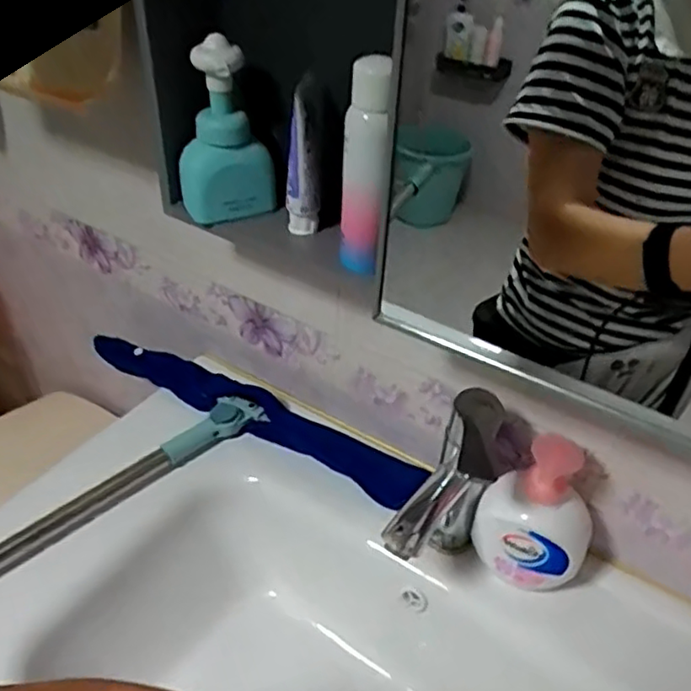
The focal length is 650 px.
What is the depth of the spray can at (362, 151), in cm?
49.9
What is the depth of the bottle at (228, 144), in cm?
58.4
